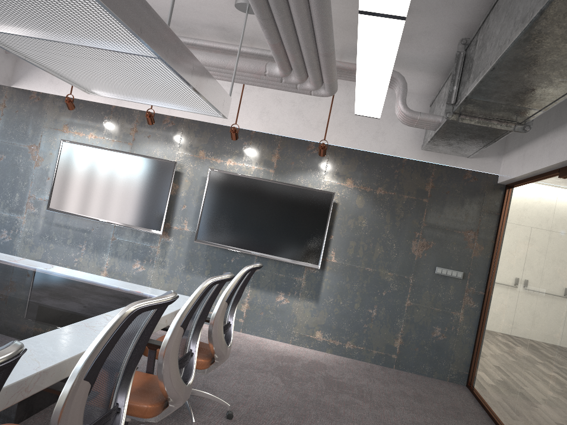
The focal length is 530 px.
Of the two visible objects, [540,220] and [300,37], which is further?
[540,220]

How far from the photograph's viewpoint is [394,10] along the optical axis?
2.20 metres

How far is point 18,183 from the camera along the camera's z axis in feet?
23.3

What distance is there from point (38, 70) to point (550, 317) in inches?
267

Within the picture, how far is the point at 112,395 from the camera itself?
208 centimetres

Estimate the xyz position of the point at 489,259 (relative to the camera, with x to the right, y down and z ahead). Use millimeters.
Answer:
(2446, 558, 6288)

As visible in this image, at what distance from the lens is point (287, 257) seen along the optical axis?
646cm

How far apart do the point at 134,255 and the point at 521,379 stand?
4.67m

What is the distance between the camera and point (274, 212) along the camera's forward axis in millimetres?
6507

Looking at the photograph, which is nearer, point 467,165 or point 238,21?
point 238,21

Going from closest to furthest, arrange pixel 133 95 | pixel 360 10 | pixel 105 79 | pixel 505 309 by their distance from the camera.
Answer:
pixel 360 10 → pixel 105 79 → pixel 133 95 → pixel 505 309

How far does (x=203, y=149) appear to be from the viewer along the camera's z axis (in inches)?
267

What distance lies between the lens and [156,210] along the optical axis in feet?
22.0

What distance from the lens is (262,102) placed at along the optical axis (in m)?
6.71

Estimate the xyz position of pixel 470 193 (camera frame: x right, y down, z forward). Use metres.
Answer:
(2.25, -0.23, 6.34)

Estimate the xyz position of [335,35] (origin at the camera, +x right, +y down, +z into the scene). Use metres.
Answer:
(0.51, -1.71, 5.09)

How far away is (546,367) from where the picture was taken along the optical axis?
4189mm

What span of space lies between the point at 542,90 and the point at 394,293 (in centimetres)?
345

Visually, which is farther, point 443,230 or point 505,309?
point 443,230

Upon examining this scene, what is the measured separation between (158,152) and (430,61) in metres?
3.56

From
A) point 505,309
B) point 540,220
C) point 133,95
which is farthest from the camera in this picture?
point 505,309

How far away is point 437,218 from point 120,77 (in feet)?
13.4

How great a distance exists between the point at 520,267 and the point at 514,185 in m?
1.10
